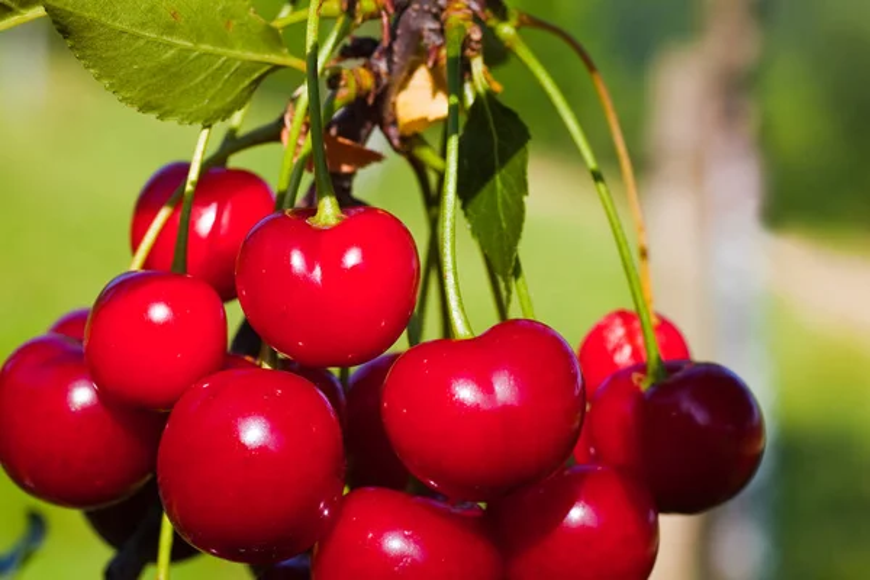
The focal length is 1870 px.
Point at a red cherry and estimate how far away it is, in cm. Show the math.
Location: (485, 409)
Endpoints: (390, 437), (580, 382)
Apparent size = sqrt((580 - 390)^2 + (437 - 382)^2) = 198 px
True size ≈ 2.1 cm
Depth = focal length * true size / apparent size = 1870 * 2.1 / 198 = 19.8 cm
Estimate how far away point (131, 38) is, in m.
0.21
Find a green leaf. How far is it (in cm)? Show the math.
Location: (495, 181)
Endpoints: (487, 92), (506, 302)
Apparent size = sqrt((506 - 487)^2 + (302 - 92)^2) = 211 px
True size ≈ 2.6 cm
Depth = focal length * true size / apparent size = 1870 * 2.6 / 211 = 23.0 cm
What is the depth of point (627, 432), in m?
0.23
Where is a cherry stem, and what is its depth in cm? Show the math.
Location: (601, 190)
Endpoints: (502, 22), (661, 376)
Apparent size = sqrt((661 - 502)^2 + (376 - 22)^2) = 388 px
True size ≈ 4.9 cm
Depth = focal length * true size / apparent size = 1870 * 4.9 / 388 = 23.6 cm
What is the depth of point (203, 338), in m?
0.21
